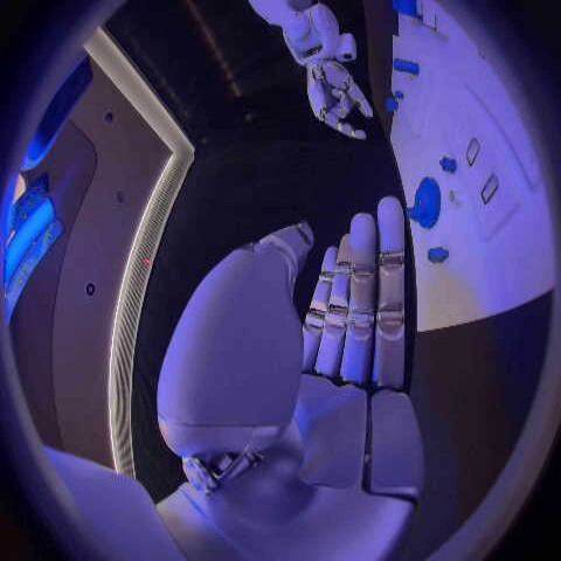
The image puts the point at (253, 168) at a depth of 96.0cm.
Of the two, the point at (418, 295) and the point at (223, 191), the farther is the point at (223, 191).
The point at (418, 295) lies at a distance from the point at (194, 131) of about 203.8cm.
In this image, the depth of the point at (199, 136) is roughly 129.8cm.
